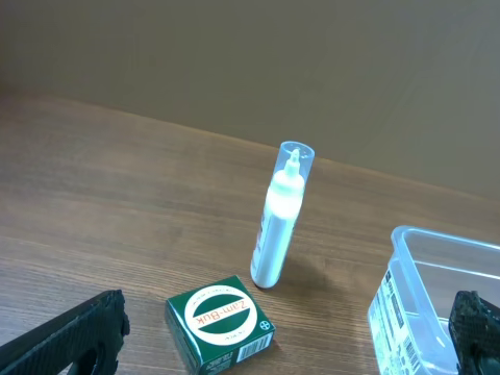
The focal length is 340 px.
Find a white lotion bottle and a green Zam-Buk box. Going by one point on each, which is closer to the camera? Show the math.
White lotion bottle: pixel (285, 191), depth ~ 28.7 cm
Green Zam-Buk box: pixel (221, 327), depth ~ 25.4 cm
Comparison: 25.4 < 28.7
Closer: green Zam-Buk box
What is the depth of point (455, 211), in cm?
58.1
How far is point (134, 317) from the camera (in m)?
0.270
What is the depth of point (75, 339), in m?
0.074
